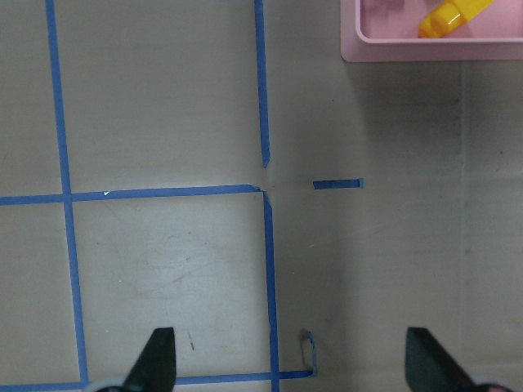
<question>How much distance lies between the yellow block near (454,18) and the box near (409,50), point to point in cm? Return JSON.</question>
<answer>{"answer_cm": 5.7}</answer>
<question>Pixel (92,332) is how far from pixel (397,272) in cm? Return JSON.</question>
<answer>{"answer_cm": 38.8}</answer>
<question>Which is the more distant of the box near (409,50) and pixel (92,332)? Return JSON.</question>
<answer>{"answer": "pixel (92,332)"}</answer>
<question>Identify the one closer to the camera: the yellow block near (454,18) or pixel (397,272). Return JSON.</question>
<answer>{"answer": "yellow block near (454,18)"}</answer>
